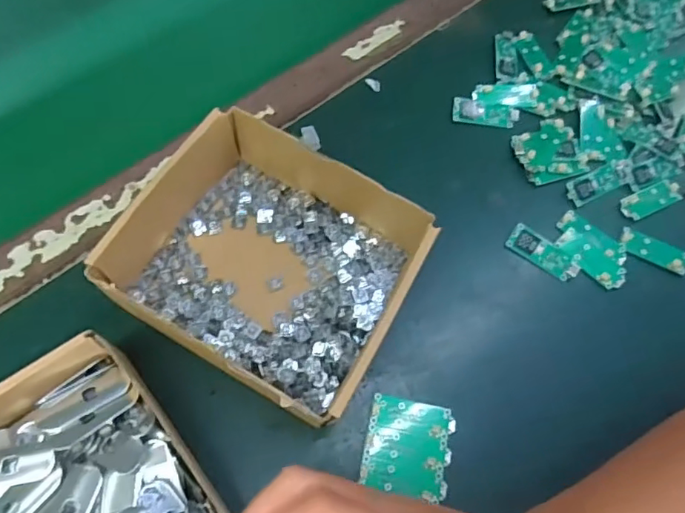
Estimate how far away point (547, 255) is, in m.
0.386
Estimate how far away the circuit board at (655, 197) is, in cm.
41.5
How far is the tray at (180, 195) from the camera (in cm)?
34.8
